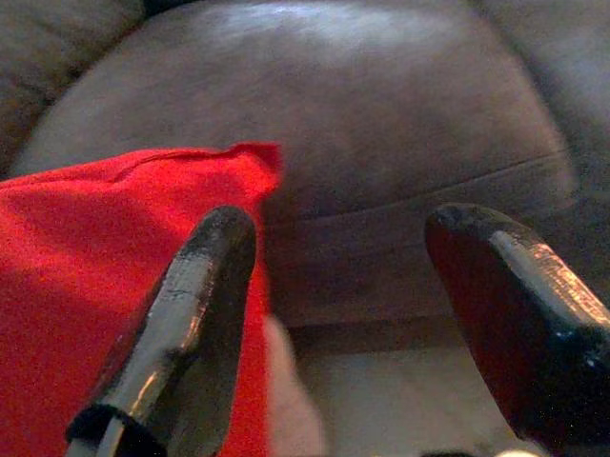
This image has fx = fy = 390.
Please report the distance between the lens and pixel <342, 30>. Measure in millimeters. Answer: 374 millimeters.
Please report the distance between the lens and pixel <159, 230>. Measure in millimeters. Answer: 194 millimeters.
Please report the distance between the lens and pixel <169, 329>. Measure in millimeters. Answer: 57 millimeters.
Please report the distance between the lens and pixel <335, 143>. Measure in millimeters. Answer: 297 millimeters.
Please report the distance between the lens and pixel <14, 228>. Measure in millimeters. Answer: 186 millimeters.
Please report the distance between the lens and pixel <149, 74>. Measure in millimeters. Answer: 371 millimeters.
